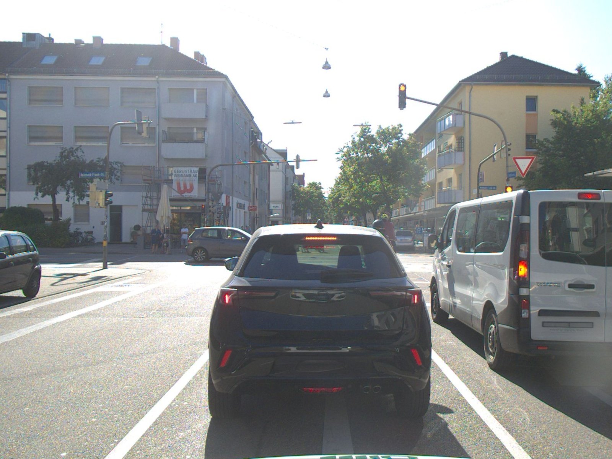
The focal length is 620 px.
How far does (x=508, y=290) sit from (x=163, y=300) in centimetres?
861

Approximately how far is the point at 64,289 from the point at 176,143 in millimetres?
31147

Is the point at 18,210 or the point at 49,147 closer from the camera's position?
the point at 18,210

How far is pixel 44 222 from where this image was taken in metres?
44.2

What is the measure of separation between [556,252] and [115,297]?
1041 cm

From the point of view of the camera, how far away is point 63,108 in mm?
47448

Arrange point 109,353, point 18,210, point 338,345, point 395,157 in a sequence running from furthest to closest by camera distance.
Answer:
1. point 395,157
2. point 18,210
3. point 109,353
4. point 338,345

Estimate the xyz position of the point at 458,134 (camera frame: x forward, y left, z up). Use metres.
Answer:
(48.90, -12.26, 7.30)

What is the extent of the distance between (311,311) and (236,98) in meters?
50.3

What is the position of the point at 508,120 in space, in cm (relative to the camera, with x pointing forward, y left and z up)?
(4645, -1547, 794)

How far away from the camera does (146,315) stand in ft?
36.4

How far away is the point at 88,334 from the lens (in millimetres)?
9125

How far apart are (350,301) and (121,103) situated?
152 feet

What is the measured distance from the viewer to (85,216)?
47.6m

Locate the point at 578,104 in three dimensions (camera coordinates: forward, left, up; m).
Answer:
(46.27, -20.81, 9.15)

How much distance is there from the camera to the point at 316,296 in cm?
451

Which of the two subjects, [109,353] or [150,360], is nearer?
[150,360]

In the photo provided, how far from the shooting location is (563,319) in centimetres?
610

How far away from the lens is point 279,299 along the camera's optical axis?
4688 mm

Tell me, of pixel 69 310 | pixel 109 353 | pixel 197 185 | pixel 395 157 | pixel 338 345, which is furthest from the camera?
pixel 395 157

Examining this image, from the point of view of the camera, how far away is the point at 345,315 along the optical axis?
178 inches

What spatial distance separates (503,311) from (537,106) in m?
43.9

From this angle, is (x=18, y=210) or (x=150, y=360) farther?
(x=18, y=210)
